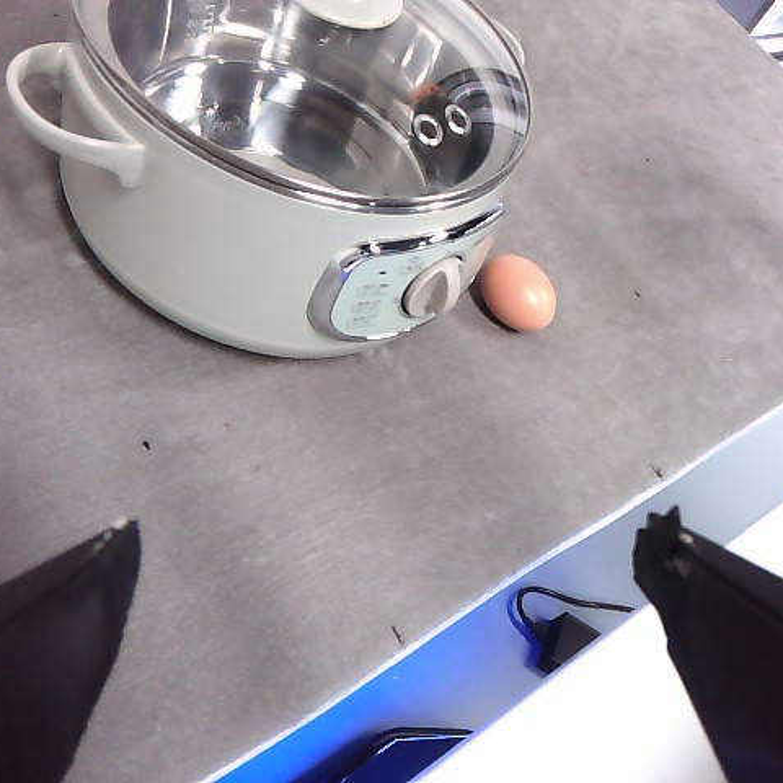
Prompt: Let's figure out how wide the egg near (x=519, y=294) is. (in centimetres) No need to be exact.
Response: Around 5 centimetres

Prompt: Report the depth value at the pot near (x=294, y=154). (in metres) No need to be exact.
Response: Around 0.48 metres

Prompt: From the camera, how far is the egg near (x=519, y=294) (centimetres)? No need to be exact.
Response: Around 50 centimetres

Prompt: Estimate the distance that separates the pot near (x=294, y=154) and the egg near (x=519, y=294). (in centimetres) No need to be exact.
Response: Around 17 centimetres

